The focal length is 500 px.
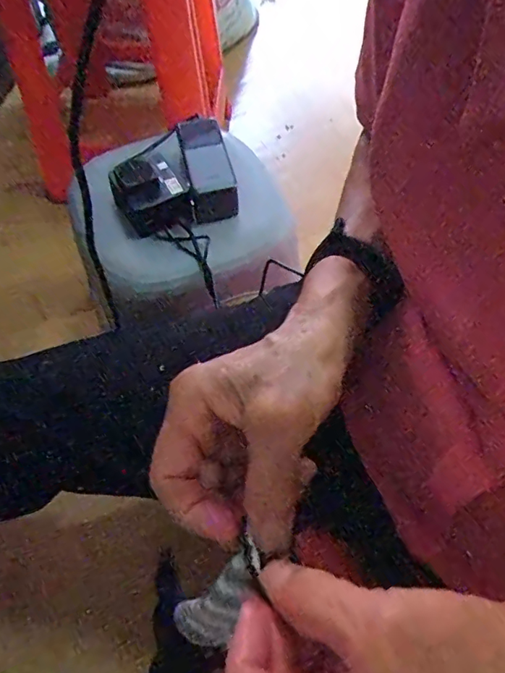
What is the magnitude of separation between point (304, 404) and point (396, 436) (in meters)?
0.089

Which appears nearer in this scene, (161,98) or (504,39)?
(504,39)

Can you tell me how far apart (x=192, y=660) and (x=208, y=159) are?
50.3 cm

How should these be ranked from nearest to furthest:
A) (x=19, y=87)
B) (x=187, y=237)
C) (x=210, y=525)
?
1. (x=210, y=525)
2. (x=19, y=87)
3. (x=187, y=237)

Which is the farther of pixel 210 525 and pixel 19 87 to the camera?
pixel 19 87

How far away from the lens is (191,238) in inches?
23.32

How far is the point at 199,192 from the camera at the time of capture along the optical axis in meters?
0.565

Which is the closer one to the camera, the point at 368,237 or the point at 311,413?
the point at 311,413

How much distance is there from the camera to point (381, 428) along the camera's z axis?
0.933 ft

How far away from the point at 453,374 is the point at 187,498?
16.1cm

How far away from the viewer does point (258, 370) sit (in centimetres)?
22.5

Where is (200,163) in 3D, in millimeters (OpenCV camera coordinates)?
(-61, -201, 578)

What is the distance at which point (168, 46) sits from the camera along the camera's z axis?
677 mm

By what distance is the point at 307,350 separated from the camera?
0.759 feet

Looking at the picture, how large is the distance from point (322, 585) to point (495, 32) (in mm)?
252

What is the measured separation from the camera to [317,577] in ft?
0.609

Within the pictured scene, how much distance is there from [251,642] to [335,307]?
6.05 inches

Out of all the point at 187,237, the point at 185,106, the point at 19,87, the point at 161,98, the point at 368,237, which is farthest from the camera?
the point at 185,106

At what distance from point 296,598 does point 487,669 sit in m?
0.065

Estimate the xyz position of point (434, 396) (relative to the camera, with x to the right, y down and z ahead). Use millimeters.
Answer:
(102, 34, 280)

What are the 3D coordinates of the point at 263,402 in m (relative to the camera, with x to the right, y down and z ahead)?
(0.005, 0.029, 0.216)

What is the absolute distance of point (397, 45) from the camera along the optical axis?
0.225 meters

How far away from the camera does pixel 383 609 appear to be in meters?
0.168
